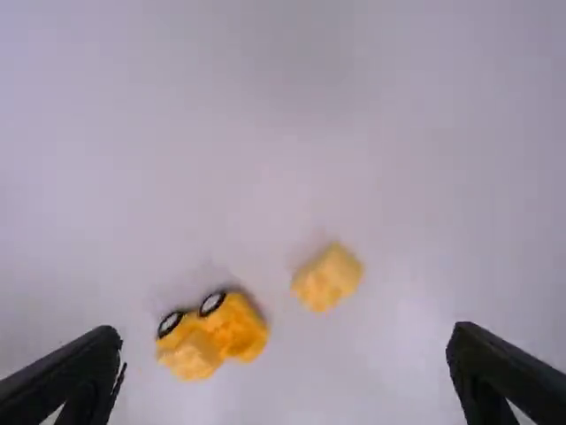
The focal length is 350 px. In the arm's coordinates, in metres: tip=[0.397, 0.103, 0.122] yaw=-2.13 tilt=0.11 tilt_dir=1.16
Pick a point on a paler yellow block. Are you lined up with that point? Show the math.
Paler yellow block: at (331, 278)
Spot straight below the gripper: (312, 162)
Error right in the picture ≈ 0.017 m
Error up in the picture ≈ -0.084 m
Picture right, in the arm's axes = (cos(yaw), sin(yaw)) = (cos(-2.13), sin(-2.13)) = (-0.531, -0.848)
Picture up, in the arm's axes = (-sin(yaw), cos(yaw)) = (0.848, -0.531)
Move = error right × picture right + error up × picture up = 0.017 × (-0.531, -0.848) + (-0.084) × (0.848, -0.531) = (-0.080, 0.030) m
Goal = tip + move = (0.397, 0.103) + (-0.080, 0.030) = (0.317, 0.133) m
Length of the move = √((-0.080)² + 0.030²) = 0.085 m
Lined up (within 0.02 m)? 0.085 ≥ 0.02, so no
